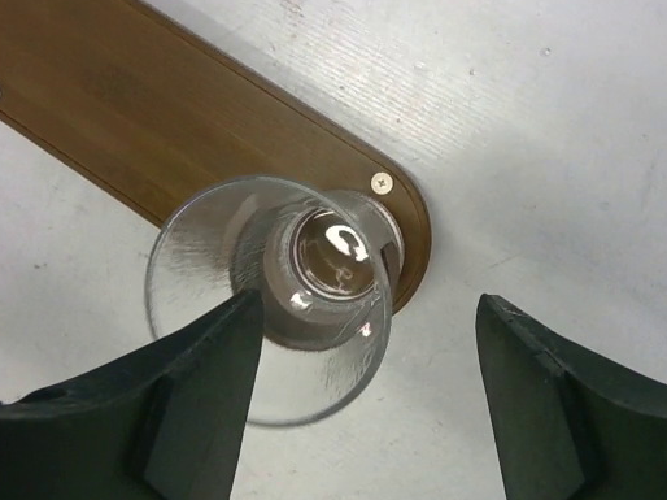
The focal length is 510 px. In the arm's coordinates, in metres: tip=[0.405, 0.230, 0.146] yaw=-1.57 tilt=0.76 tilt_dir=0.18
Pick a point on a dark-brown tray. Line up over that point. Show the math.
Dark-brown tray: pixel (148, 107)
Going straight down, the gripper lands at: (373, 297)
Offset right in the image ~ -0.142 m
Offset up in the image ~ 0.075 m
Image right, in the arm's axes = (cos(yaw), sin(yaw)) = (cos(-1.57), sin(-1.57)) = (0.001, -1.000)
Image up, in the arm's axes = (-sin(yaw), cos(yaw)) = (1.000, 0.001)
Move = offset right * image right + offset up * image up = -0.142 * (0.001, -1.000) + 0.075 * (1.000, 0.001) = (0.075, 0.142) m
Target = tip + move = (0.405, 0.230) + (0.075, 0.142) = (0.480, 0.372) m
Distance to move = sqrt(0.075**2 + 0.142**2) = 0.161 m
Lined up before the move (within 0.02 m)? 0.161 >= 0.02, so no
